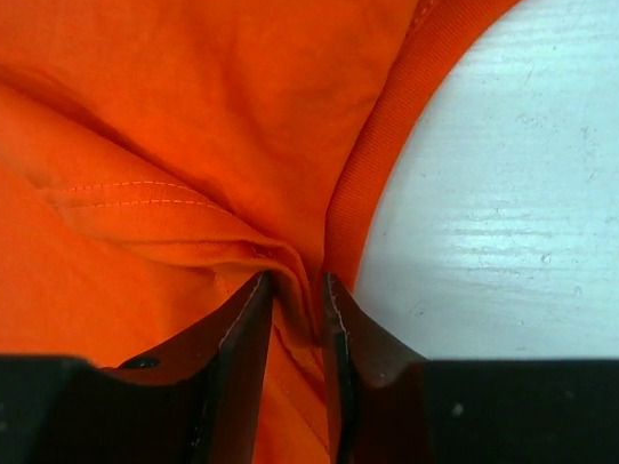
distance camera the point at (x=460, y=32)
0.134 m
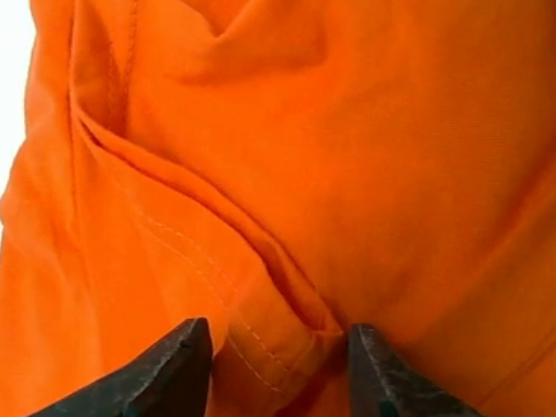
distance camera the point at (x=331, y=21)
0.156 m
